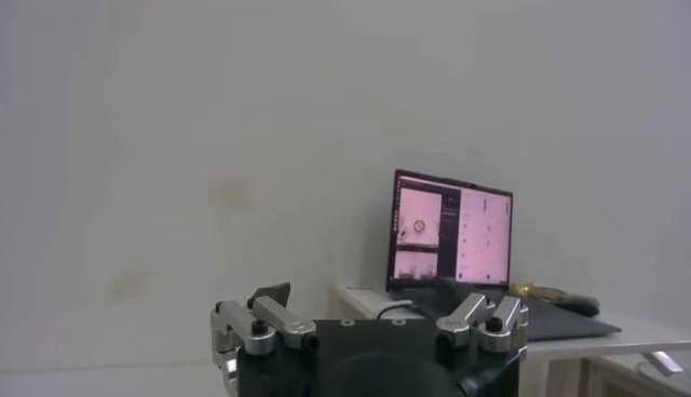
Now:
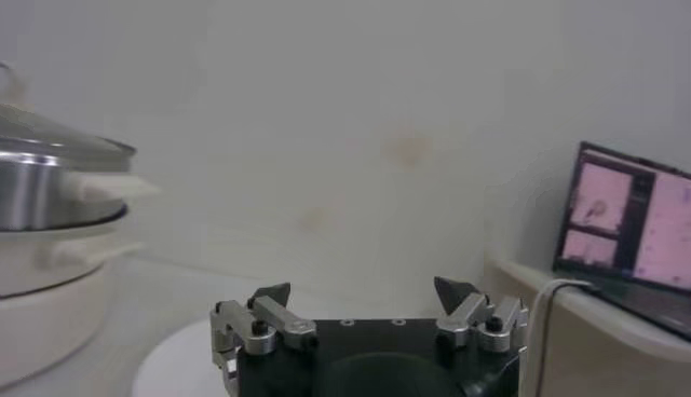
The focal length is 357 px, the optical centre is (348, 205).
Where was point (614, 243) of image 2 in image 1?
[436, 255]
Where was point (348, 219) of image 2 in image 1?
[176, 274]
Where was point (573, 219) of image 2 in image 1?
[399, 240]
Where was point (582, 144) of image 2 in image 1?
[397, 171]
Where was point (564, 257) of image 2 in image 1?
[395, 276]
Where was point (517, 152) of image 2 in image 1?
[346, 183]
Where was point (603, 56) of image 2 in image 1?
[407, 91]
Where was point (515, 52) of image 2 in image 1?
[330, 90]
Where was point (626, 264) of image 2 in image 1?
[448, 272]
